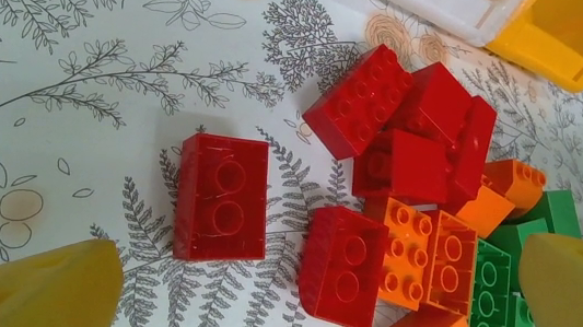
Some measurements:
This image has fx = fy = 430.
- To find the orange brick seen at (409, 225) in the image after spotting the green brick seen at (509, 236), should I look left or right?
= left
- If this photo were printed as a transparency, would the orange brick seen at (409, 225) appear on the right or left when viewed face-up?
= right
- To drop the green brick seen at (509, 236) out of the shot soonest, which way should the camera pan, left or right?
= left
